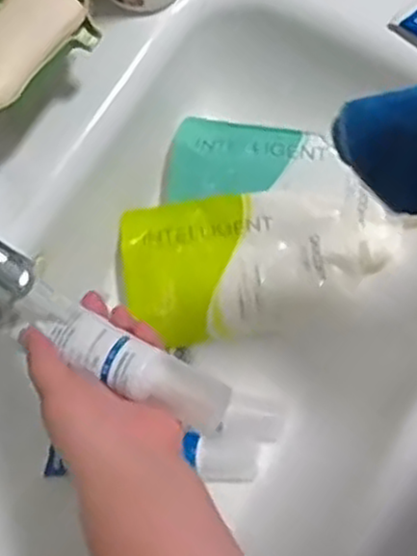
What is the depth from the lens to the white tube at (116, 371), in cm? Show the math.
Edges: (20, 306), (225, 416)
Physical span across the line of sight: about 14.7 cm
Span in pixels = sqrt((225 - 20)^2 + (416 - 306)^2) = 233 px
Focal length: about 740 px
Distance from the camera = focal length * physical span / span in pixels = 740 * 14.7 / 233 = 46.7 cm
